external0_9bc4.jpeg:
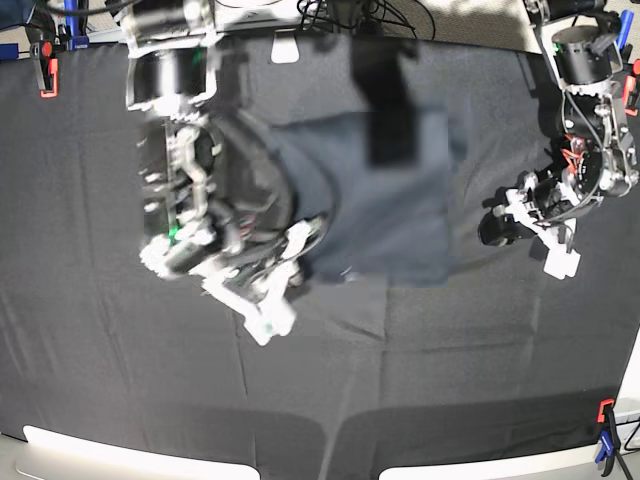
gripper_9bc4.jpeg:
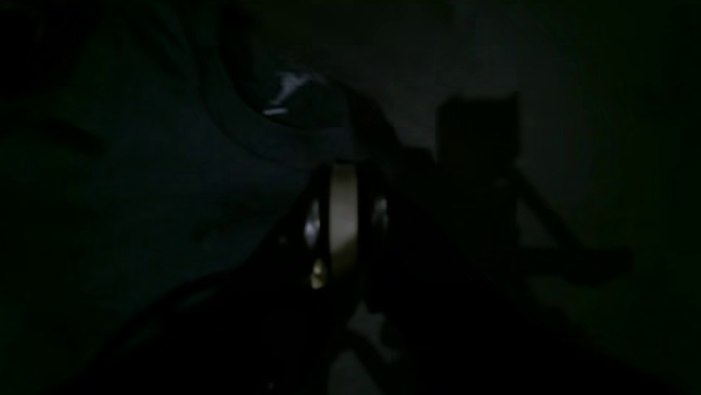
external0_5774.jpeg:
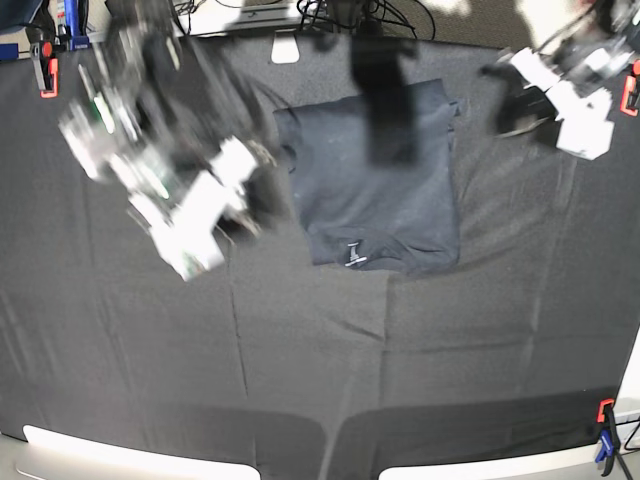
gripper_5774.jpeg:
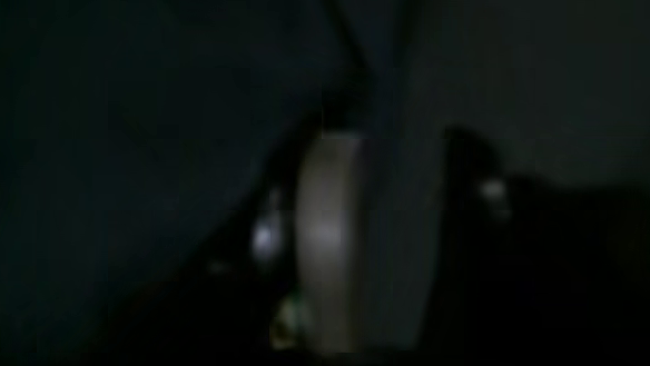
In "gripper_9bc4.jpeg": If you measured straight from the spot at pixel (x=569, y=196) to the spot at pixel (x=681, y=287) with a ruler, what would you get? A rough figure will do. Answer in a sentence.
distance from the spot at pixel (x=569, y=196) to the spot at pixel (x=681, y=287) is roughly 70 millimetres
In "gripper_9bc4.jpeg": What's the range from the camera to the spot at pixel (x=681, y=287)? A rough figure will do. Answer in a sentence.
Seen from the camera, the spot at pixel (x=681, y=287) lies at a depth of 173 millimetres.
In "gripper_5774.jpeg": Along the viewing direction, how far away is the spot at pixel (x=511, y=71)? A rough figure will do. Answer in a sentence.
The depth of the spot at pixel (x=511, y=71) is 235 millimetres.
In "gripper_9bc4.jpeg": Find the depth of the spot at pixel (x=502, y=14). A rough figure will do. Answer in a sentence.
From the lens, the spot at pixel (x=502, y=14) is about 186 millimetres away.
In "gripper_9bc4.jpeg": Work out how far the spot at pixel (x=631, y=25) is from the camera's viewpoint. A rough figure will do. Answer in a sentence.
Seen from the camera, the spot at pixel (x=631, y=25) lies at a depth of 177 millimetres.
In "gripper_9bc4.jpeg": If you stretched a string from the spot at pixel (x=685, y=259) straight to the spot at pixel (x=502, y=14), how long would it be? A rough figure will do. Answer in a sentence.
distance from the spot at pixel (x=685, y=259) to the spot at pixel (x=502, y=14) is roughly 157 millimetres
